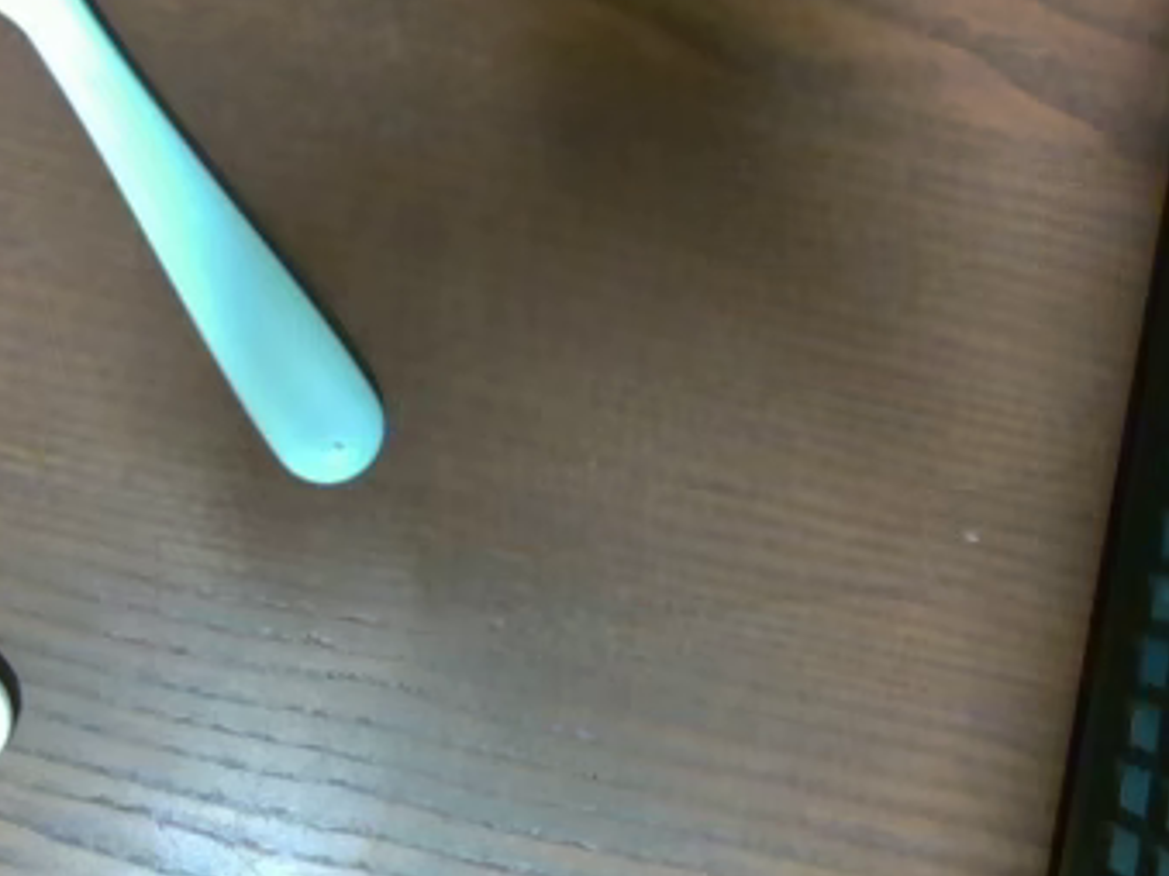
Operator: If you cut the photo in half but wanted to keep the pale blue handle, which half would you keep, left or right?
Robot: Left.
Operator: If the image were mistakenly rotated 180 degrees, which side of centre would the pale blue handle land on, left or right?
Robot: Right.
